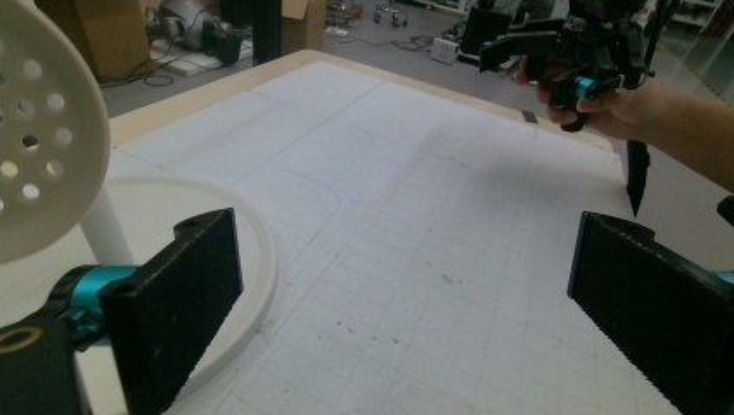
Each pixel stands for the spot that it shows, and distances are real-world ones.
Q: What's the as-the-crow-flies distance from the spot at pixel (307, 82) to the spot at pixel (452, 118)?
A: 9.2 inches.
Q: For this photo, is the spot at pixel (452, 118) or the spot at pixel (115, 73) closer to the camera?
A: The spot at pixel (452, 118).
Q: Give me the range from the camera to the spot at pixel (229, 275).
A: 3.5 inches.
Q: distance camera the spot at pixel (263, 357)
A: 8.7 inches.
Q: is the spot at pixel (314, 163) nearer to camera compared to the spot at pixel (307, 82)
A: Yes.
